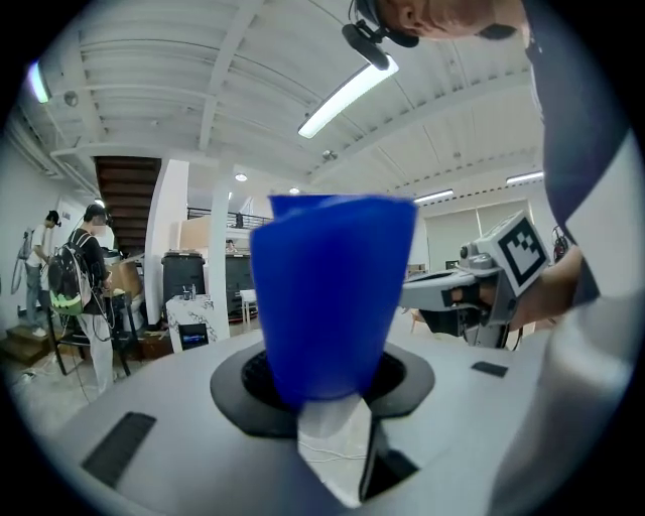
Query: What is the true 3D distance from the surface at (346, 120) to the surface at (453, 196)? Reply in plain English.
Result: Between the surface at (346, 120) and the surface at (453, 196), the distance is 3.95 metres.
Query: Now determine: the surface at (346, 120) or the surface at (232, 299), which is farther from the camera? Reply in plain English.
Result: Depth comparison of the surface at (346, 120) and the surface at (232, 299): the farther is the surface at (232, 299).
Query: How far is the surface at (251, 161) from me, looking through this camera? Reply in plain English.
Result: The distance between the lens and the surface at (251, 161) is 1.99 metres.
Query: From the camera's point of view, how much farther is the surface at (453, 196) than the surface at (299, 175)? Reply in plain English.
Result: The camera's distance to the surface at (453, 196) is greater than its distance to the surface at (299, 175) by 0.79 metres.
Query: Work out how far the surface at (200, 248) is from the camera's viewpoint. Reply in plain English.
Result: The distance between the lens and the surface at (200, 248) is 2.71 metres.
